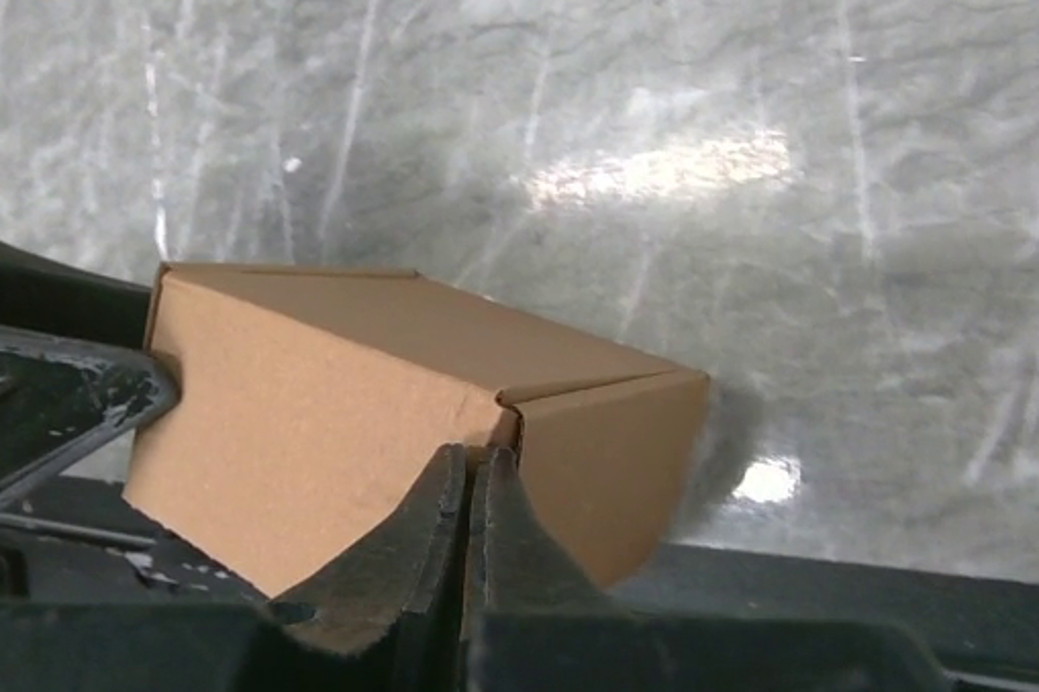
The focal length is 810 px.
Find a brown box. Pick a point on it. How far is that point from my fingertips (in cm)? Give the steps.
Where the fingertips would meet: at (472, 469), depth: about 14.9 cm
Brown box: at (325, 382), depth: about 16.7 cm
Ahead = object depth - fingertip depth = 16.7 - 14.9 = 1.8 cm
Right of the fingertips: about -3.1 cm
Down from the fingertips: about -1.6 cm
Straight-line distance = sqrt(ahead^2 + right^2 + down^2) = sqrt(1.8^2 + (-3.1)^2 + (-1.6)^2) = 3.9 cm
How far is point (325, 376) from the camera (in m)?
0.167
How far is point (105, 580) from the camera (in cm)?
40.6
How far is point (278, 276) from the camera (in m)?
0.217
